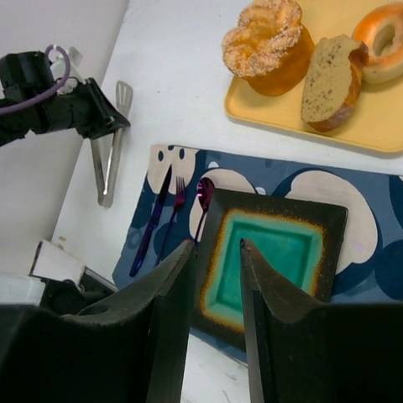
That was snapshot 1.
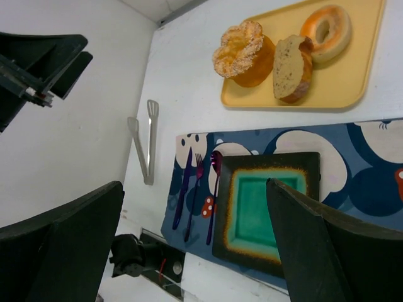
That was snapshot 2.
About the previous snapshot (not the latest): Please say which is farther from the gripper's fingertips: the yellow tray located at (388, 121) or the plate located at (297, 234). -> the yellow tray
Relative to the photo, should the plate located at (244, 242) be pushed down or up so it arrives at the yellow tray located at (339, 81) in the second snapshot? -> up
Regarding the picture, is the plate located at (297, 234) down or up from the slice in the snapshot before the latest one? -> down
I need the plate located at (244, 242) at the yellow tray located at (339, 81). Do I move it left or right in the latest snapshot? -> right
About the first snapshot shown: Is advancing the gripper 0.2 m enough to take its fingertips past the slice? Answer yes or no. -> no
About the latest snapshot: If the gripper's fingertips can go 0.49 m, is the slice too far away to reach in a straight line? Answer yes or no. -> no
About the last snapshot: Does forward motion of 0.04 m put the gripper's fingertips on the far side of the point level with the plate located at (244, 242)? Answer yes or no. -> no
